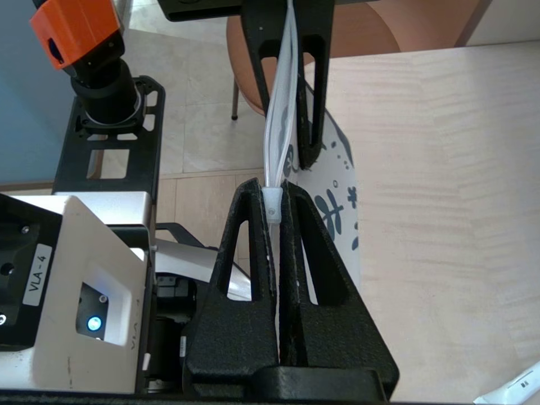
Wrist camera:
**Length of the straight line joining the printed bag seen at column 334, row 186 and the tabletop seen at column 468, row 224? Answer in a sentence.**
Taking depth into account, the printed bag seen at column 334, row 186 and the tabletop seen at column 468, row 224 are 19.6 cm apart.

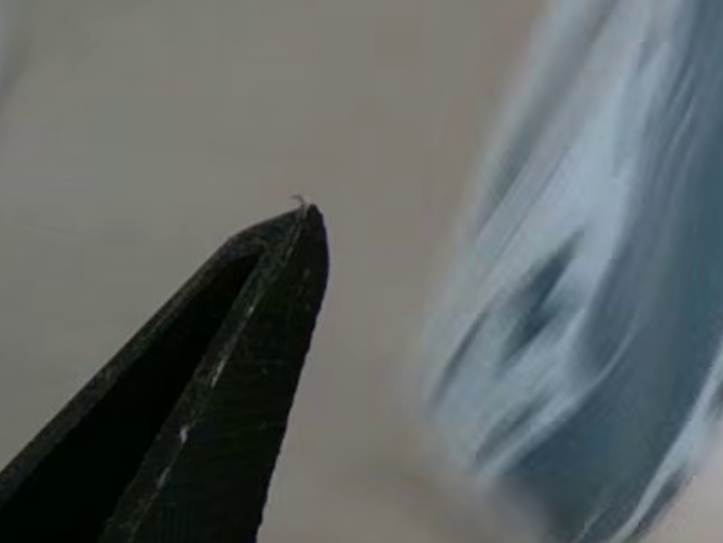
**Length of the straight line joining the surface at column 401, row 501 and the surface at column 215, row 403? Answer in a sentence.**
Taking depth into account, the surface at column 401, row 501 and the surface at column 215, row 403 are 9.6 cm apart.

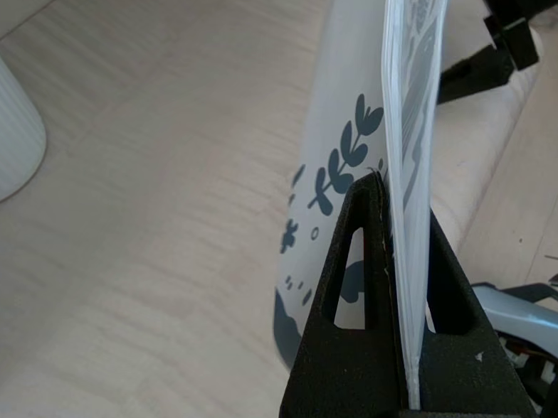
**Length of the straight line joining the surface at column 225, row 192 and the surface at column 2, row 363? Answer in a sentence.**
Taking depth into account, the surface at column 225, row 192 and the surface at column 2, row 363 are 15.1 cm apart.

